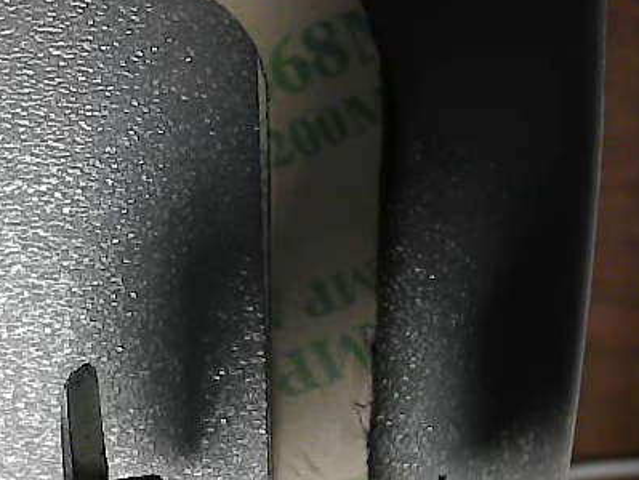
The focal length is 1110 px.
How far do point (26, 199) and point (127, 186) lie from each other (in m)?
0.011

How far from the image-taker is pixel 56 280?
0.122 metres

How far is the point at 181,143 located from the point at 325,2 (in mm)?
22

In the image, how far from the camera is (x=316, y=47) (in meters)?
0.109

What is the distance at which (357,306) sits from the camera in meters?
0.120

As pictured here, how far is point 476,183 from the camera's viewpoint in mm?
118

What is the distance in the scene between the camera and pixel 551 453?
5.28 inches

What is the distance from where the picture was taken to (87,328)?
0.410 ft

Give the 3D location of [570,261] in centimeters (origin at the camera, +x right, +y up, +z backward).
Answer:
(2.8, -0.2, -12.2)

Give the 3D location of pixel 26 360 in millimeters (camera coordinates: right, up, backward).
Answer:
(-35, -14, -127)

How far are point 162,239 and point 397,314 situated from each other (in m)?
0.028

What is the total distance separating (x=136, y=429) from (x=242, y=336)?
1.9 cm

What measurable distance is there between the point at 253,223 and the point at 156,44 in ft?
0.074

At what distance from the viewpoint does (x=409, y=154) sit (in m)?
0.116

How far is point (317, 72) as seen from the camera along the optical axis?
110mm

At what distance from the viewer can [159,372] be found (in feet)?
0.418

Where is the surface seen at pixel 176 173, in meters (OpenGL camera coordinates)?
(-0.015, 0.007, -0.116)
